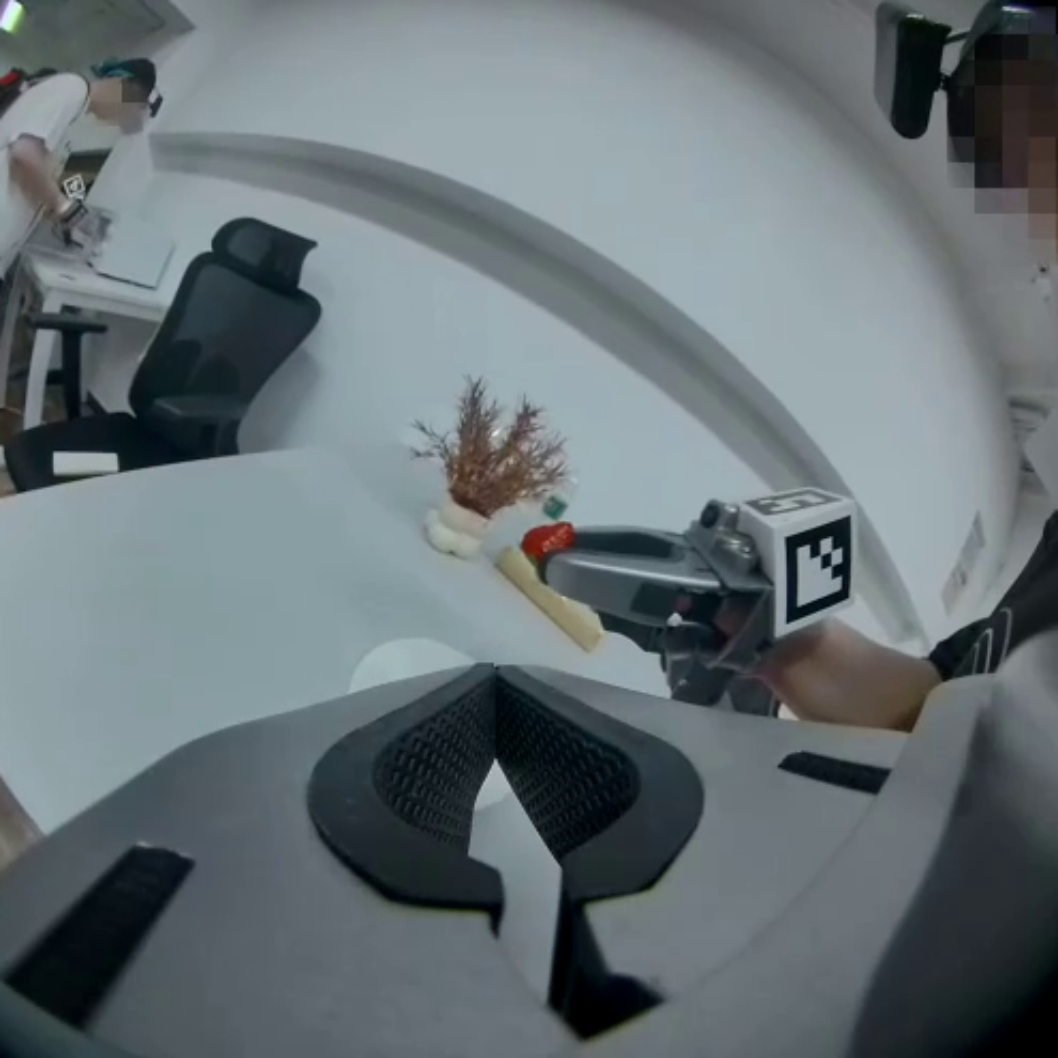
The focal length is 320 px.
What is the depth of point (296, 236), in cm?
68.6
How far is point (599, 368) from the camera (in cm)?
86.0
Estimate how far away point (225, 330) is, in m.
0.703
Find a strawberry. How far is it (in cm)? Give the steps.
Location: (543, 537)
Edge pixels: (525, 552), (573, 525)
Apparent size = sqrt((573 - 525)^2 + (552 - 525)^2) = 55 px
True size: about 3.7 cm
Distance from the camera = focal length * true size / apparent size = 320 * 3.7 / 55 = 21.5 cm
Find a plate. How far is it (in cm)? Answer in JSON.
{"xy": [411, 663], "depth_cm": 25.8}
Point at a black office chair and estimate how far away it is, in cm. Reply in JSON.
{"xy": [214, 360], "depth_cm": 70.5}
